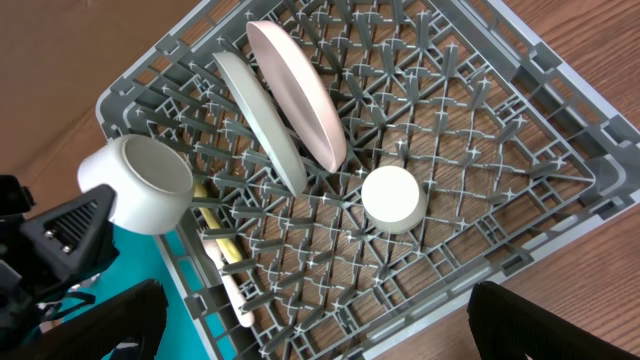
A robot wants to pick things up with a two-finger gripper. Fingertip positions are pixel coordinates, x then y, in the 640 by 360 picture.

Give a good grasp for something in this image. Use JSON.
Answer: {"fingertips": [[426, 122], [455, 125]]}

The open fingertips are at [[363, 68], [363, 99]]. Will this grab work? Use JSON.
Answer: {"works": false, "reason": "misses"}

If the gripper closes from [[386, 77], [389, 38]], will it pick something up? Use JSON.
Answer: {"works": true}

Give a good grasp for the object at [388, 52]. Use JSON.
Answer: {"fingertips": [[382, 76], [389, 39]]}

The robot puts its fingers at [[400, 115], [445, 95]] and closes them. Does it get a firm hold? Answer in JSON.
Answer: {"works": false, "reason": "misses"}

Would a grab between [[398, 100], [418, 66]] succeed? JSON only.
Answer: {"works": true}

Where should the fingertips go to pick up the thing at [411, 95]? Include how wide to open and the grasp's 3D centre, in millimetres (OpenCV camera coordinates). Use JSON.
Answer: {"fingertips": [[400, 93], [423, 78]], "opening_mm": 31, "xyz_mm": [116, -113, 398]}

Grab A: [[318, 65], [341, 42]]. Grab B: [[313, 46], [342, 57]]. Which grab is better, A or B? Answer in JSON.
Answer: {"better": "B", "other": "blocked"}

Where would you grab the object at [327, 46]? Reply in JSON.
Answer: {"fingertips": [[308, 50], [346, 59]]}

